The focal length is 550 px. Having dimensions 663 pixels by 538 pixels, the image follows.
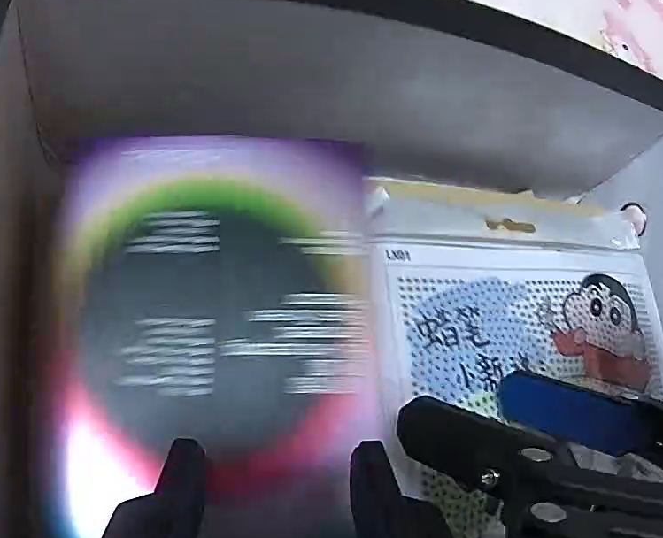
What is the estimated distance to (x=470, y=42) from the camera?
0.518ft

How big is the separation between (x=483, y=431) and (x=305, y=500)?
0.153ft

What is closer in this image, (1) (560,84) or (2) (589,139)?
(1) (560,84)

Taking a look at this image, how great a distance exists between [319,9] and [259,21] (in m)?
0.017

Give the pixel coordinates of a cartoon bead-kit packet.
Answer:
(523, 306)

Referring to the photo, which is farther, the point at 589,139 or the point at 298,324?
the point at 589,139

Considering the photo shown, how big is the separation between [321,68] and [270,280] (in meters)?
0.070

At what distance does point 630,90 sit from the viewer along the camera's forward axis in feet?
0.604

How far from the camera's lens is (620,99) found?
18.8 centimetres

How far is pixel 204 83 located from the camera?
15.9cm

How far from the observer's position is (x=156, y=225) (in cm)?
13.8

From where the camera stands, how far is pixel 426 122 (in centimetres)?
19.1

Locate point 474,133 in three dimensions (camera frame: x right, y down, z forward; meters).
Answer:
(0.056, -0.053, 0.201)

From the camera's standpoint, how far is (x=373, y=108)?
18.1 cm

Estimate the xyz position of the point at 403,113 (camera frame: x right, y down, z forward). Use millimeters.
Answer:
(26, -55, 185)

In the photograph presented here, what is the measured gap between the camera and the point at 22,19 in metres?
0.121

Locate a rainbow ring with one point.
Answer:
[223,306]

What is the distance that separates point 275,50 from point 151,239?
0.067m
